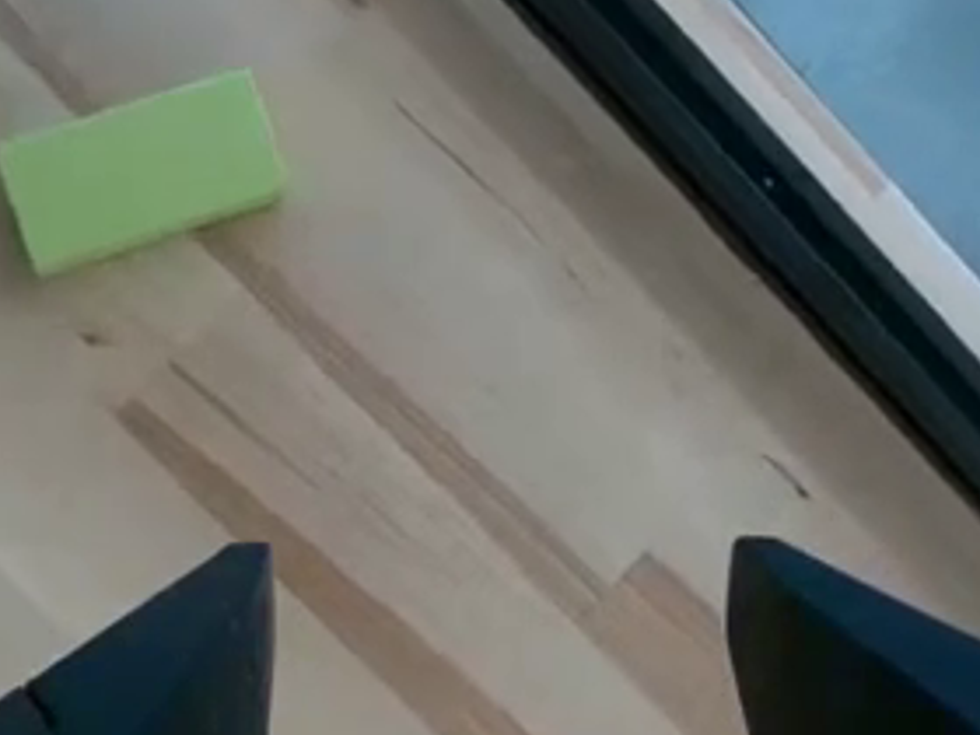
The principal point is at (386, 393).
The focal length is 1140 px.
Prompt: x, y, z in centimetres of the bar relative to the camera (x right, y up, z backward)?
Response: (-6.0, 5.0, -25.6)

